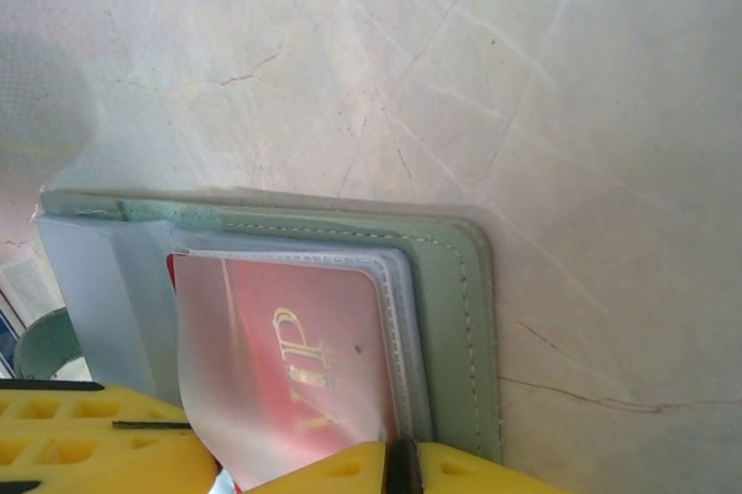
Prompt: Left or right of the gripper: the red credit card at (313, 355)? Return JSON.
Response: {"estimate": "left"}

